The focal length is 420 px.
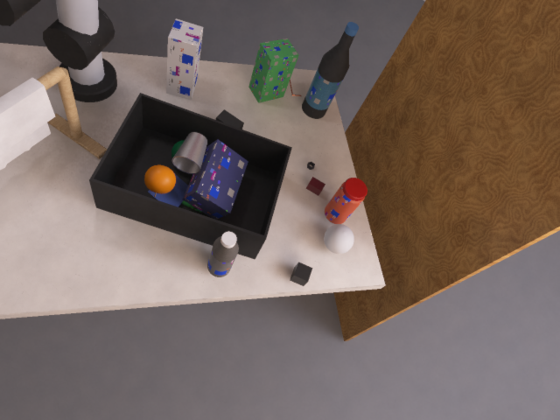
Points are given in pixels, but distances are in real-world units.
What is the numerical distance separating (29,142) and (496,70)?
1.048 meters

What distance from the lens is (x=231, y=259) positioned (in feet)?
2.872

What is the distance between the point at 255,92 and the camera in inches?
48.28

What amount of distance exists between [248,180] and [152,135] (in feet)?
0.892

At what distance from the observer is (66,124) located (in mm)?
1032

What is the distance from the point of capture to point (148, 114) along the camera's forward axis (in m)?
1.046

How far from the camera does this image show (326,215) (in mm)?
1096

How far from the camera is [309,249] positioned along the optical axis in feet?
3.451

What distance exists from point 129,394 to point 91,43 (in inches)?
44.81

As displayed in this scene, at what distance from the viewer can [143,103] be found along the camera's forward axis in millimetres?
1017

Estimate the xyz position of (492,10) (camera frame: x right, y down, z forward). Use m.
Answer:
(0.485, -0.455, 0.966)

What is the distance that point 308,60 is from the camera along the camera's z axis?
249.8 centimetres

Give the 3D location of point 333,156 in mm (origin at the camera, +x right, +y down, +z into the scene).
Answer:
(154, -154, 1214)

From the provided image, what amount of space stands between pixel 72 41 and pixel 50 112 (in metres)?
0.180

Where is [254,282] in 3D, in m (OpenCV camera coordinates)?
(-0.060, 0.166, 0.976)

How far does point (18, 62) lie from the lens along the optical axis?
3.590 feet

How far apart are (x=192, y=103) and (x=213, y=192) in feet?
1.121
